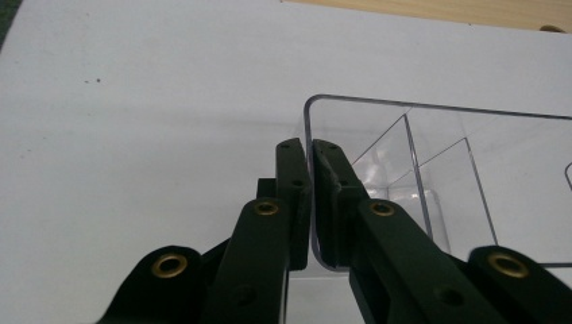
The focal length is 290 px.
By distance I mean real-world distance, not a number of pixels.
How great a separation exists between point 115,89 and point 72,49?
46mm

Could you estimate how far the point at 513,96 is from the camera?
268 millimetres

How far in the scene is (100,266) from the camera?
16.2cm

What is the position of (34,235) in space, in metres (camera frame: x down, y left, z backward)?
(0.041, 0.140, -0.162)

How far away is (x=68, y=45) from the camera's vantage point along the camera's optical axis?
210 mm

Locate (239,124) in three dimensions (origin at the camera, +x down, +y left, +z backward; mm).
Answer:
(-27, 34, -211)

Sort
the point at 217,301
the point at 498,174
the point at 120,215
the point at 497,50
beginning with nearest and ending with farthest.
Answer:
the point at 217,301
the point at 120,215
the point at 498,174
the point at 497,50

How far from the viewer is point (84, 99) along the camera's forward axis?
0.197 meters

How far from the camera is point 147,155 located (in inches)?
7.51

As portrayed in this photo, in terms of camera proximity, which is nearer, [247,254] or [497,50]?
[247,254]

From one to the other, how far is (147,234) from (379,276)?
0.497 ft

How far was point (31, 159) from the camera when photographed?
176 mm

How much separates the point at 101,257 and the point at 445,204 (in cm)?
22.6

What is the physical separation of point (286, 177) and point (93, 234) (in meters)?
0.142

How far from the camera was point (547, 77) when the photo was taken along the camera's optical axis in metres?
0.286

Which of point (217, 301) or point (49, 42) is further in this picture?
point (49, 42)

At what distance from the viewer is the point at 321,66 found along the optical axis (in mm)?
244

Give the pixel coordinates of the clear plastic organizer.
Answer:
(432, 176)
